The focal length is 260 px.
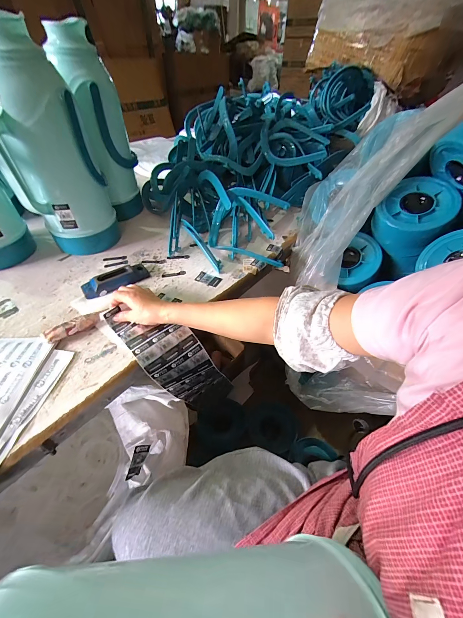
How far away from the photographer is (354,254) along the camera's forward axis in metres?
0.633

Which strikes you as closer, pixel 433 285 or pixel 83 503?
pixel 433 285

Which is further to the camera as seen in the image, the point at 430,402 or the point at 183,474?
the point at 183,474

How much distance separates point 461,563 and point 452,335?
12.9cm

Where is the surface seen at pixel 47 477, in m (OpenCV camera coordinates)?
(-0.365, 0.333, 0.511)

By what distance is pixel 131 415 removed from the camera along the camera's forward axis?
49.5 centimetres

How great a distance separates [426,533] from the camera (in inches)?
6.33

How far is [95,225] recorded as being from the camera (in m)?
0.599

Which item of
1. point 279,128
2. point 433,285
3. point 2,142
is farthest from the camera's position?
point 279,128

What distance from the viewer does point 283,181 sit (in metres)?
0.815

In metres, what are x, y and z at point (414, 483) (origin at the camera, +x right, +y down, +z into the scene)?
(0.126, 0.120, 0.177)

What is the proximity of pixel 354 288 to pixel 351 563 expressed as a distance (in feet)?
1.686

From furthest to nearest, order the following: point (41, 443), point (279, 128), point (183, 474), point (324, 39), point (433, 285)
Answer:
1. point (324, 39)
2. point (279, 128)
3. point (183, 474)
4. point (41, 443)
5. point (433, 285)

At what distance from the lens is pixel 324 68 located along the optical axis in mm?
1115

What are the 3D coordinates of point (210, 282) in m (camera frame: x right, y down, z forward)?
(-0.046, -0.057, 0.562)

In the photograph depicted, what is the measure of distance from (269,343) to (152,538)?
287 millimetres

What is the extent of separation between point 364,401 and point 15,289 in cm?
81.8

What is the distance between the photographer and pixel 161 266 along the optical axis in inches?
23.83

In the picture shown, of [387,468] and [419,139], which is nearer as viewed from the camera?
[387,468]

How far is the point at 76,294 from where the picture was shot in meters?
0.533

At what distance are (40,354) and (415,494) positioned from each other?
0.502 meters

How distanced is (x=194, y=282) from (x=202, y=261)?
7.8 cm

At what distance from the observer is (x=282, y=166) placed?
2.508 ft
